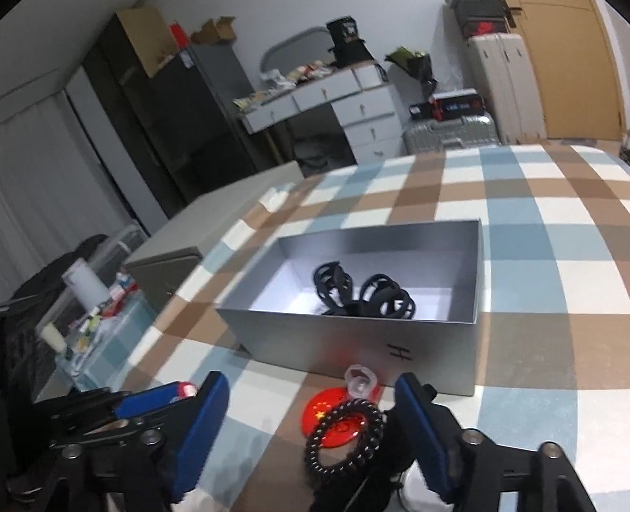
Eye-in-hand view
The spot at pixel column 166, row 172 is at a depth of 2.390 metres.
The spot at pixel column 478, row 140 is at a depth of 1.170 metres.
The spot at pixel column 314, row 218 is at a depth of 0.464 metres.
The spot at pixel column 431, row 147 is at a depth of 1.296 metres.
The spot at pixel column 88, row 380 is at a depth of 0.592 metres.
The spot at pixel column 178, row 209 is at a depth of 2.633 metres.
